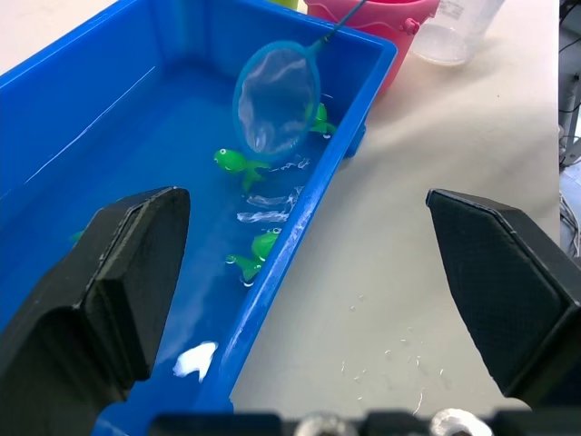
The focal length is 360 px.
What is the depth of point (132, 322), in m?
0.061
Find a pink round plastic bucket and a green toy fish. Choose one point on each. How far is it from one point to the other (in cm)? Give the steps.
Pink round plastic bucket: at (394, 20), depth ≈ 25.5 cm
Green toy fish: at (231, 161), depth ≈ 23.9 cm
Offset in the image plane ≈ 15.6 cm
Depth offset = 25.5 - 23.9 = 1.6 cm
Total distance = √(offset in the image plane² + depth offset²) = √(15.6² + 1.6²) = 15.7 cm
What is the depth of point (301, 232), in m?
0.167
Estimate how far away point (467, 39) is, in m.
0.361
